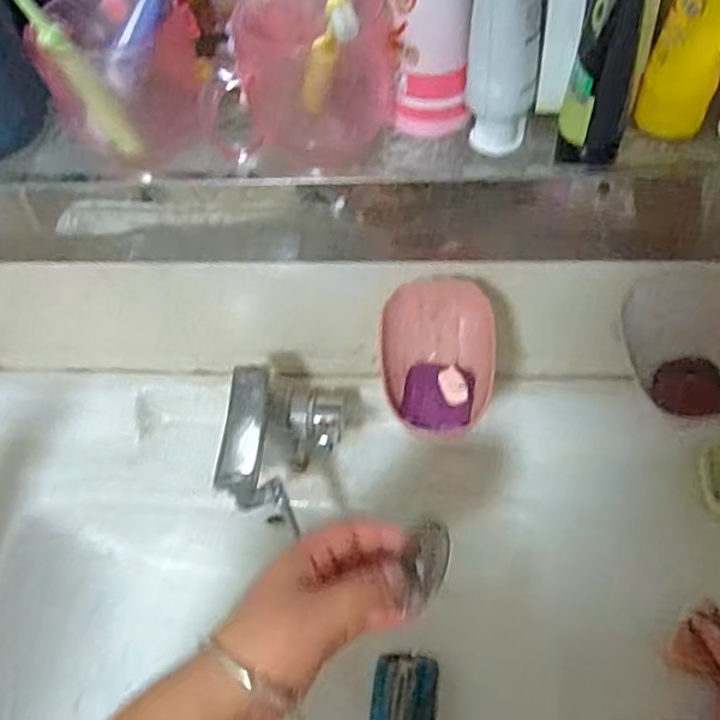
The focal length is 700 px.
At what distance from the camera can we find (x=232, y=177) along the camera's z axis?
1.243 feet

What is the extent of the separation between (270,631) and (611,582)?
382 mm

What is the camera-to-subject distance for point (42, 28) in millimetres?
352

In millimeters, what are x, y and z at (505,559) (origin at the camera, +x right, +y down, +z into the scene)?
(139, 190, 663)

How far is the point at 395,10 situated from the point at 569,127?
107 mm

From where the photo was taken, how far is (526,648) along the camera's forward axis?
62.8 centimetres

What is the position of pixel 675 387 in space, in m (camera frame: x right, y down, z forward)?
(0.232, 0.020, 0.512)

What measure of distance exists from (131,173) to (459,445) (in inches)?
16.20

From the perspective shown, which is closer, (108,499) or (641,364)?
(641,364)

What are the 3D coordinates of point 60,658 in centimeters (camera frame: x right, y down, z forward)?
(-28.6, 28.4, 66.4)

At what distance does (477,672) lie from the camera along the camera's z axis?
0.637 metres

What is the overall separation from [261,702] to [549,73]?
1.141ft

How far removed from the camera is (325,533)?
393 millimetres

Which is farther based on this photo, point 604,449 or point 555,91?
point 604,449

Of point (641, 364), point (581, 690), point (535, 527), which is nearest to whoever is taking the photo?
point (641, 364)

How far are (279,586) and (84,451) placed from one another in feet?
1.355

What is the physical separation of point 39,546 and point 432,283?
457 mm

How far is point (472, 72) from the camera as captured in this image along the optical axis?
1.188 feet

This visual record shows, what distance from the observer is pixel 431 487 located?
695 mm

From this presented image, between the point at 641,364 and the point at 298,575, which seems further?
the point at 641,364

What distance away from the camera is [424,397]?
54.1 centimetres

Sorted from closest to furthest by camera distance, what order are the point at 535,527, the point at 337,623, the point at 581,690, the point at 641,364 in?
1. the point at 337,623
2. the point at 641,364
3. the point at 581,690
4. the point at 535,527

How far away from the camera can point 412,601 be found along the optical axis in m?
0.399
